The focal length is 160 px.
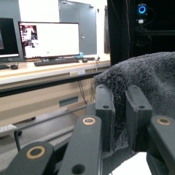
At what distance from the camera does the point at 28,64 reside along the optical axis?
1.550m

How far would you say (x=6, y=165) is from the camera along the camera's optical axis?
1307mm

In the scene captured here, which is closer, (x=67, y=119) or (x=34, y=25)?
(x=34, y=25)

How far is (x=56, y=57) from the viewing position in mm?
1739

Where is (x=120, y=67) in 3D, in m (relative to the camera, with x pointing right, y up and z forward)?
(0.024, 0.014, 0.111)

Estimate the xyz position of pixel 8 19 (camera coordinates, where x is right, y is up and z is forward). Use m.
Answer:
(-0.706, 0.606, 1.463)

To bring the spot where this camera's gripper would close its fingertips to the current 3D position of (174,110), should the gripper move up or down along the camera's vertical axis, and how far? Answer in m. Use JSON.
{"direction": "down", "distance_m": 0.019}

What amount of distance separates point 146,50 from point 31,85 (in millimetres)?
1025

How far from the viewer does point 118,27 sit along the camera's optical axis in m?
1.350

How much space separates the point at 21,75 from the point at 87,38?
4.145 meters

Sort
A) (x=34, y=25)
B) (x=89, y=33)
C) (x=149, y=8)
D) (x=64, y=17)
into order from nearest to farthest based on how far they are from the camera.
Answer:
(x=149, y=8) → (x=34, y=25) → (x=64, y=17) → (x=89, y=33)

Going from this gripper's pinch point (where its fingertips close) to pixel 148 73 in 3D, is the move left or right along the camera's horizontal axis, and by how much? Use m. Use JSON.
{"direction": "right", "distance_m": 0.032}

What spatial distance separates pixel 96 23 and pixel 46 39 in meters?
3.970

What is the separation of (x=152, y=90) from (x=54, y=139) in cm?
160.1

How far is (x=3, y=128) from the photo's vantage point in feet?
5.335

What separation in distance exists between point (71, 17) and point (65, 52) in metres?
3.292

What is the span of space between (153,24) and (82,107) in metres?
1.162

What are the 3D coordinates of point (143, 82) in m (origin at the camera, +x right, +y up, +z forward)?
(0.045, 0.004, 0.124)

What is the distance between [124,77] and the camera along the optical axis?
0.348ft

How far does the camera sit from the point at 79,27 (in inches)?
69.67

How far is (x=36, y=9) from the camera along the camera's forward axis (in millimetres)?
3842

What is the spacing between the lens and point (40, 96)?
141.2 cm

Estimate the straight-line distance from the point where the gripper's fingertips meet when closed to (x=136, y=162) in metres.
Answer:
0.464

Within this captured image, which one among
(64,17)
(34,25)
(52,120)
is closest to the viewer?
(34,25)

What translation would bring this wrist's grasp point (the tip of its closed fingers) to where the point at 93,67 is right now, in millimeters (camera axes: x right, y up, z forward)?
(40, 211, 1498)
